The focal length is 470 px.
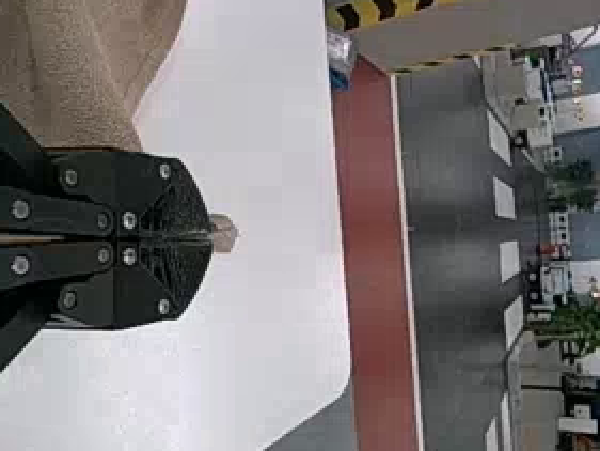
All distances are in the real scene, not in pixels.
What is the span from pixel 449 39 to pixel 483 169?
354.5 centimetres

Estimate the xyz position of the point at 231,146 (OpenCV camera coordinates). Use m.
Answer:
(-0.057, -0.069, 0.417)

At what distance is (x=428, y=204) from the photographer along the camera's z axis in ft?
11.692

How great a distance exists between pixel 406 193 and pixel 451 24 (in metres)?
1.215

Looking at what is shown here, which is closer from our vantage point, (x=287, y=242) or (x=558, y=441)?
(x=287, y=242)

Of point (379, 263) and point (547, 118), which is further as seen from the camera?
point (547, 118)

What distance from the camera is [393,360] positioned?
274.4 centimetres

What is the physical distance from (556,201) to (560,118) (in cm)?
243.8

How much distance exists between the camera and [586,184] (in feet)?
40.786

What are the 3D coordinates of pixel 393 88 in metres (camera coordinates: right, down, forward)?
(0.655, -0.944, 3.160)

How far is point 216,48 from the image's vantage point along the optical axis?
41.4 centimetres

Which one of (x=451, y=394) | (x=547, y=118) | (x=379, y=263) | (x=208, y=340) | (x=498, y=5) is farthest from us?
(x=547, y=118)

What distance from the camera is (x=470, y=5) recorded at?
2.071m

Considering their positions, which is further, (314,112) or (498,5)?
(498,5)

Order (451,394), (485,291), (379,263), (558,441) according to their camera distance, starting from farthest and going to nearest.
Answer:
(558,441) > (485,291) > (451,394) > (379,263)

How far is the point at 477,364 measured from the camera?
174.12 inches

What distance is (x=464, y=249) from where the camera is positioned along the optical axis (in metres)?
4.408

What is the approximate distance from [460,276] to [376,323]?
6.427 feet

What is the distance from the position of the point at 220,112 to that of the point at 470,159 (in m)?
5.069

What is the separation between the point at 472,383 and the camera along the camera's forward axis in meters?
4.242

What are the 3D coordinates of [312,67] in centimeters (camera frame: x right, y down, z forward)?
(1.6, -17.8, 52.9)

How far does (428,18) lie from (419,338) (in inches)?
80.34

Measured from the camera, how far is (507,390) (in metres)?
5.643
